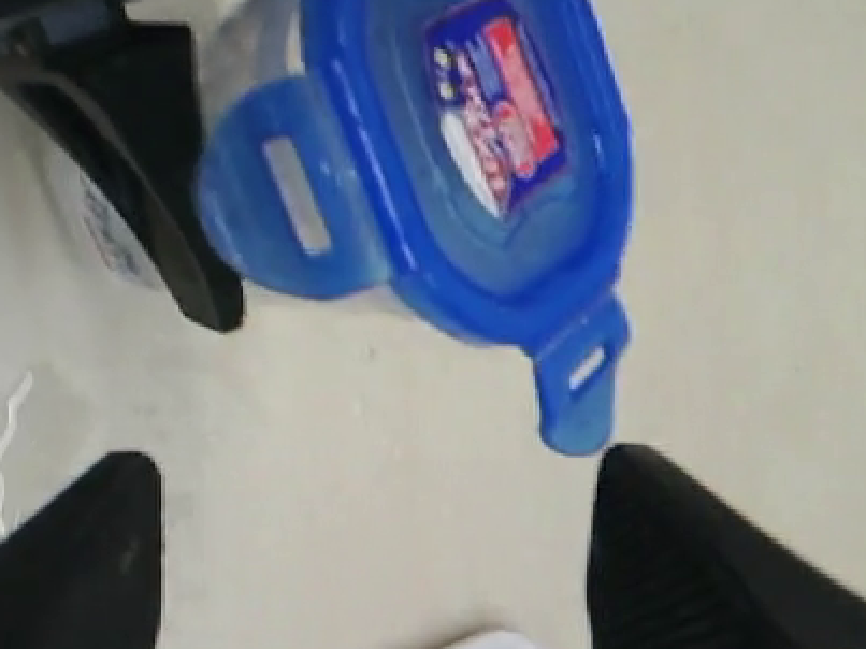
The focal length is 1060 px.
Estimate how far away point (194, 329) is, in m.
0.370
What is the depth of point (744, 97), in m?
0.523
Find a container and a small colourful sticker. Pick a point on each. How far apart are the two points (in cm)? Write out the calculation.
Container: pixel (422, 132), depth ≈ 16.4 cm
Small colourful sticker: pixel (493, 89), depth ≈ 17.6 cm
Difference across the image ≈ 1.5 cm
Depth difference = 17.6 − 16.4 = 1.2 cm
Total distance = √(difference across the image² + depth difference²) = √(1.5² + 1.2²) = 1.9 cm
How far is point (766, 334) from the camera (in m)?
0.529
